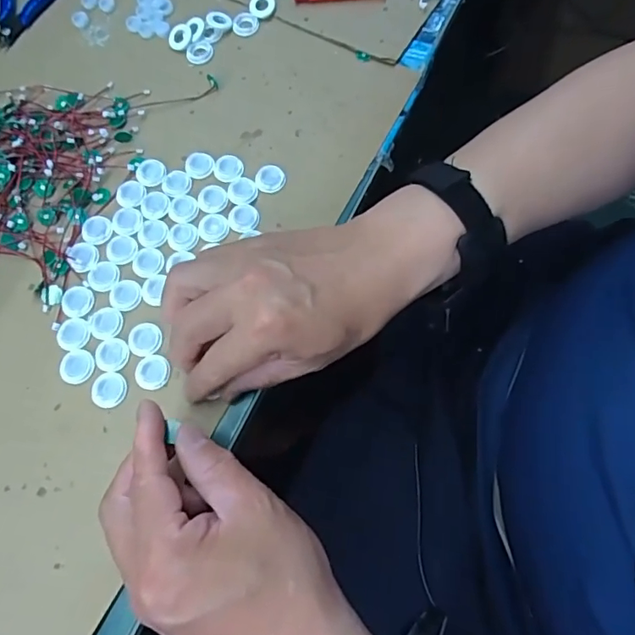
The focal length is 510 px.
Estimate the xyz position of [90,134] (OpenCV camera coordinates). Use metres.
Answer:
(-0.185, -0.149, 0.387)

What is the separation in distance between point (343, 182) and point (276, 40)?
0.15 m

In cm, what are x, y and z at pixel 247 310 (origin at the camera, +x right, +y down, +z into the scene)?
(-4.0, -0.5, 28.0)

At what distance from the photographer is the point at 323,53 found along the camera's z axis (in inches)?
16.01

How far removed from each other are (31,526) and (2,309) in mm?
147

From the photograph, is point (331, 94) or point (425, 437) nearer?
point (331, 94)

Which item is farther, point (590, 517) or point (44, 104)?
point (44, 104)

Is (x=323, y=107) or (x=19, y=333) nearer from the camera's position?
(x=19, y=333)

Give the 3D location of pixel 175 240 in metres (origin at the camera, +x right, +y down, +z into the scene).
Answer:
(-0.106, -0.058, 0.366)

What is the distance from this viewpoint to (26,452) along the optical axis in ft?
1.09

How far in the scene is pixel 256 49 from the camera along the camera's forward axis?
412 millimetres

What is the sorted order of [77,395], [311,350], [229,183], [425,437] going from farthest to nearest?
[425,437] → [229,183] → [77,395] → [311,350]

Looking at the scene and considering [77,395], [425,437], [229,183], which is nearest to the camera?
[77,395]

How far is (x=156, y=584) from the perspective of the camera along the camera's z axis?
23.5 cm

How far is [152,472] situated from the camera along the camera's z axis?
264 millimetres

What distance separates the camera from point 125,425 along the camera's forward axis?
336mm

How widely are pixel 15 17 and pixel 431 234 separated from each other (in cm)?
42.3

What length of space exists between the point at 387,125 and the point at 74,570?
1.218 ft

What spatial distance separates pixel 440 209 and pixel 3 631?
353mm

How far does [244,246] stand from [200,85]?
189 mm

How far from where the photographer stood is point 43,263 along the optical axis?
359 mm

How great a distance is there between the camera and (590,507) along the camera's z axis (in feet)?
0.97

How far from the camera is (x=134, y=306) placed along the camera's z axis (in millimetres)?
355
